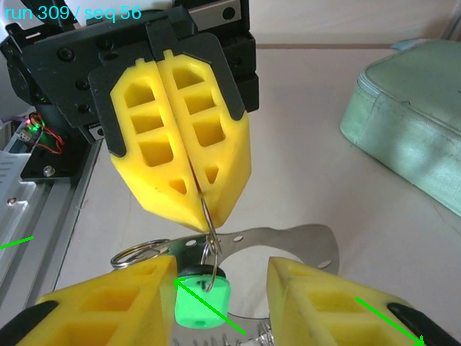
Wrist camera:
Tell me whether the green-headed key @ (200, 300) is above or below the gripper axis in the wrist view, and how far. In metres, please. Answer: 0.016 meters down
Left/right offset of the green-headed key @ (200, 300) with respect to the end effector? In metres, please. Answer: 0.008 meters left
